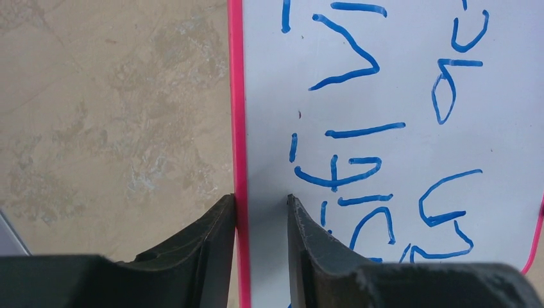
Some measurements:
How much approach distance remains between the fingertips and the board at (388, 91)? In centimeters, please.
5.4 centimeters
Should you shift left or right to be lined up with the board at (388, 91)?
right
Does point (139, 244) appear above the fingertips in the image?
no
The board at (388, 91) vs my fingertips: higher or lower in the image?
higher
